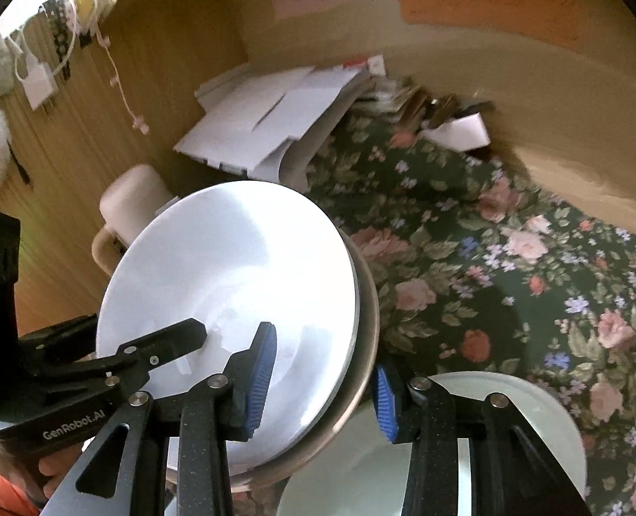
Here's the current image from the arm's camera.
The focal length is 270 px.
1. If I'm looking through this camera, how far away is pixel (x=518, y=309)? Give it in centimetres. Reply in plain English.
From the viewpoint of this photo, pixel (x=518, y=309) is 17.5 centimetres away.
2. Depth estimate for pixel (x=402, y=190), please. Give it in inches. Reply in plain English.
The depth of pixel (x=402, y=190) is 10.1 inches.
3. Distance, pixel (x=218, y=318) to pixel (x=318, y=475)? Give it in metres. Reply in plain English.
Pixel (x=218, y=318) and pixel (x=318, y=475) sit about 0.117 metres from each other.
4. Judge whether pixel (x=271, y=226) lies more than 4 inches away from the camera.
Yes.
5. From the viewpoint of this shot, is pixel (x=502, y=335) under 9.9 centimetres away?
No.
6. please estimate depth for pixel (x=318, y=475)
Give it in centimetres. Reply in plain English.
Relative to the camera, pixel (x=318, y=475) sits at a depth of 11.9 centimetres.
